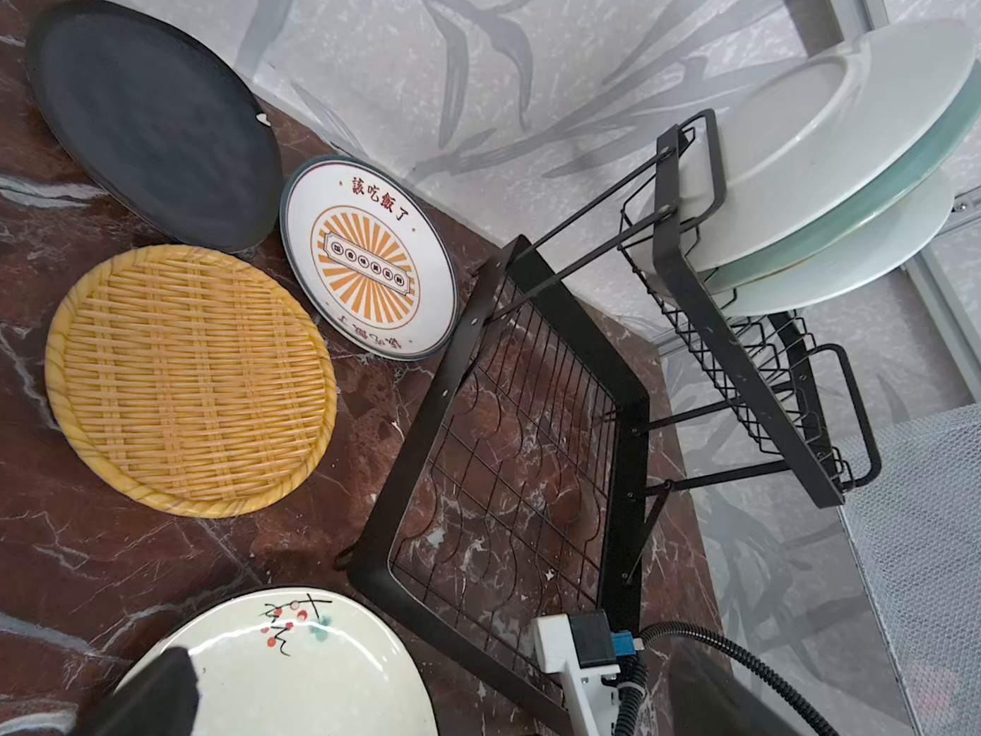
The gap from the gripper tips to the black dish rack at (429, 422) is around 0.29 metres.
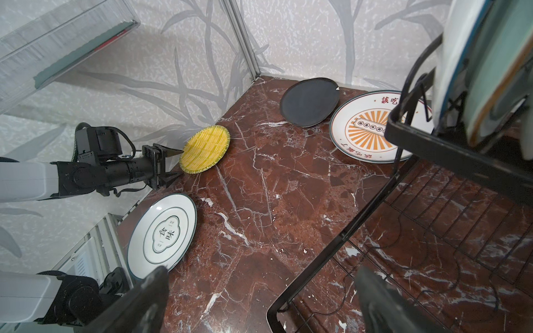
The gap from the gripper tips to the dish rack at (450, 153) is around 0.13 metres.
